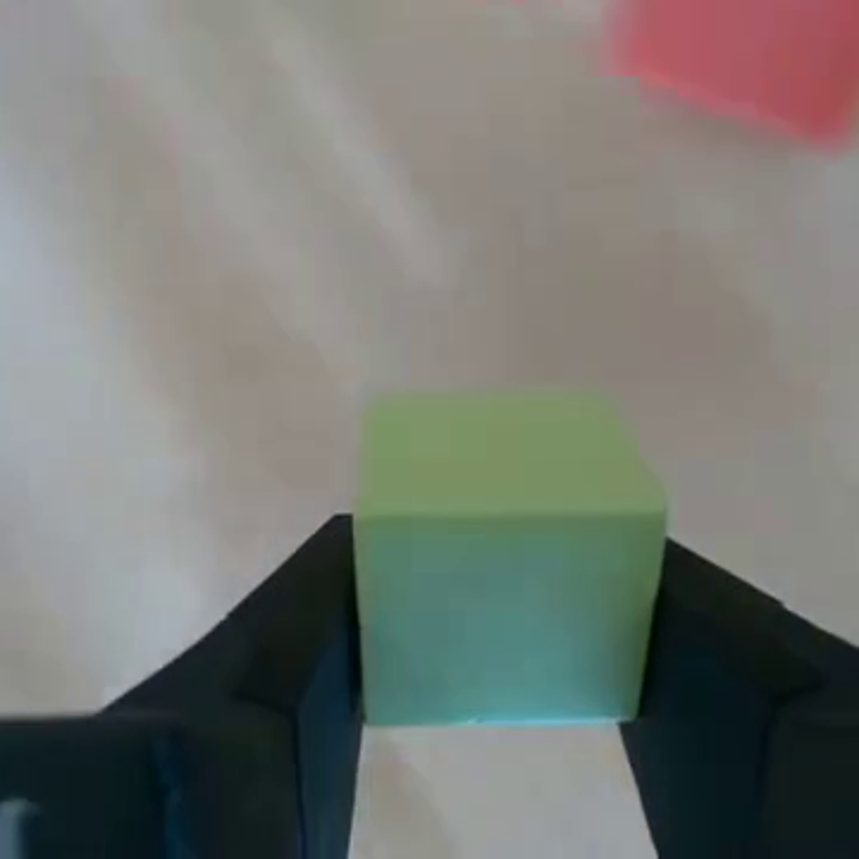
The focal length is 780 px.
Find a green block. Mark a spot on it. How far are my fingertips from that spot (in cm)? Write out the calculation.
Where the fingertips would meet: pixel (481, 558), depth ~ 10.9 cm
Green block: pixel (509, 521), depth ~ 8.2 cm
Forward = object depth - fingertip depth = 8.2 - 10.9 = -2.7 cm
Right of the fingertips ~ 0.0 cm
Down from the fingertips ~ -0.8 cm
Straight-line distance = sqrt(forward**2 + right**2 + down**2) = sqrt((-2.7)**2 + 0.0**2 + (-0.8)**2) = 2.8 cm
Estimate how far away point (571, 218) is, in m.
0.17
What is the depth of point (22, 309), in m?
0.23
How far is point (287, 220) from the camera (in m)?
0.19
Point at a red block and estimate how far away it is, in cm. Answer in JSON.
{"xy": [779, 60], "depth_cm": 14.2}
